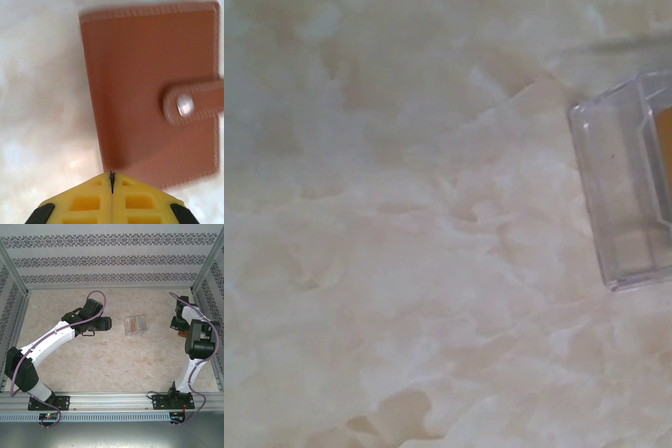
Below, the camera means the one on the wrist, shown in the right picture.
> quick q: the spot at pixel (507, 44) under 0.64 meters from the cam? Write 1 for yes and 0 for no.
1
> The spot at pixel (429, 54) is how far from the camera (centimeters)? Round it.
approximately 31 centimeters
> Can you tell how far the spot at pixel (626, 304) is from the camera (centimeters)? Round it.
approximately 31 centimeters
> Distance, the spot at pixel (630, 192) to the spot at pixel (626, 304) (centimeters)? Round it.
approximately 6 centimeters
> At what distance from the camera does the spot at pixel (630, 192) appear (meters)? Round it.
approximately 0.32 meters
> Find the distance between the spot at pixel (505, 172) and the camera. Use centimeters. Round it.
approximately 31 centimeters
